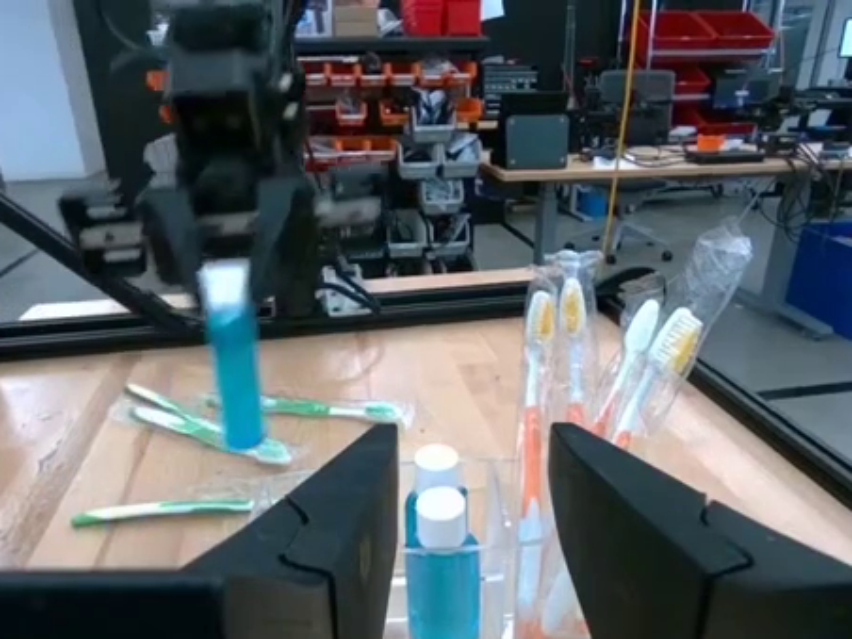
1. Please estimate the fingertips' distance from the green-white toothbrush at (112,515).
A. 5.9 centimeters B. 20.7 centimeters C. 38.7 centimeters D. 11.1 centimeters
C.
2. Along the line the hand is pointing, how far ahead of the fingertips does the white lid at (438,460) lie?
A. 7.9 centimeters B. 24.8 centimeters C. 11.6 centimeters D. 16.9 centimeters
D.
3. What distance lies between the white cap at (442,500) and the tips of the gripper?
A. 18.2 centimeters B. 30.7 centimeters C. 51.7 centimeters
A.
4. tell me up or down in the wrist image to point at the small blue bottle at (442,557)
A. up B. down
B.
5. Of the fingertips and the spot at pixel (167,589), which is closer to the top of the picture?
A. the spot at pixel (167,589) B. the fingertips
B.
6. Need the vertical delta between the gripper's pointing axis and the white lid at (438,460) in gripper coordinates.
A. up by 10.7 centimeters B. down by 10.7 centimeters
B.
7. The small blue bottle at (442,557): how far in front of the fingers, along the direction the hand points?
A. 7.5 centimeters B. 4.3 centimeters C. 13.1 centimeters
C.
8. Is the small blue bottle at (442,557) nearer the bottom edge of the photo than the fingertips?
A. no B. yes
B.
